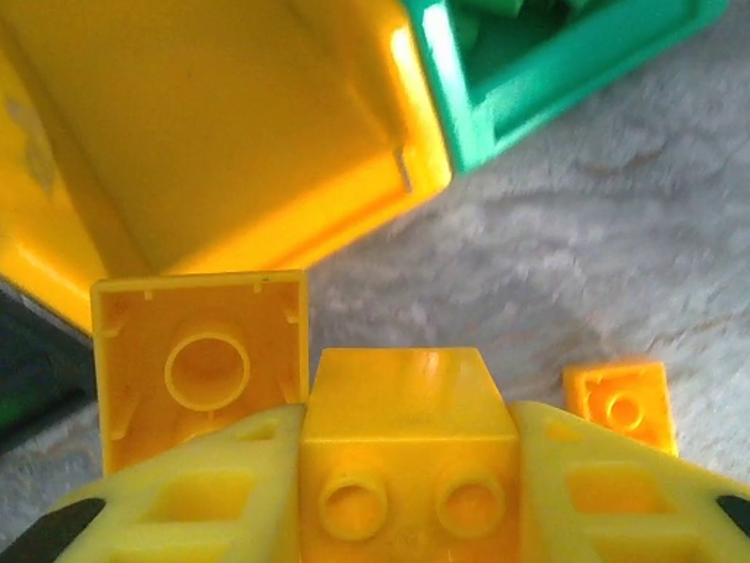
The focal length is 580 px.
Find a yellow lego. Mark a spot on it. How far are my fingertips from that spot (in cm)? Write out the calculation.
Where the fingertips would meet: at (405, 440), depth: about 9.3 cm
Yellow lego: at (196, 351), depth: about 9.4 cm
Forward = object depth - fingertip depth = 9.4 - 9.3 = 0.1 cm
Right of the fingertips: about -3.4 cm
Down from the fingertips: about -1.4 cm
Distance = sqrt(forward^2 + right^2 + down^2) = sqrt(0.1^2 + (-3.4)^2 + (-1.4)^2) = 3.7 cm
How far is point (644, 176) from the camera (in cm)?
23.5
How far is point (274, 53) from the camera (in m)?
0.223
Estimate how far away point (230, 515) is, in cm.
7.1
